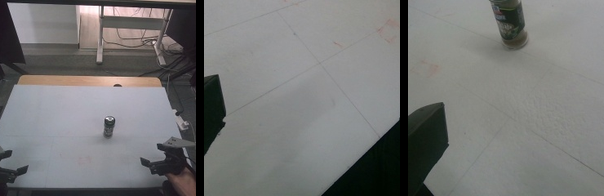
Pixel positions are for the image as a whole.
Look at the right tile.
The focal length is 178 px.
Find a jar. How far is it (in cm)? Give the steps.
Position in the image: (510, 22)
Edges: (497, 25), (524, 20)
Span in the image = sqrt((524 - 497)**2 + (25 - 20)**2) = 27 px
Actual span ~ 3.6 cm
Distance from the camera = focal length * actual span / span in the image = 178 * 3.6 / 27 = 23.7 cm
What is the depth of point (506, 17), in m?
0.218
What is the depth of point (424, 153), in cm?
7.0
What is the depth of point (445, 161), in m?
0.190
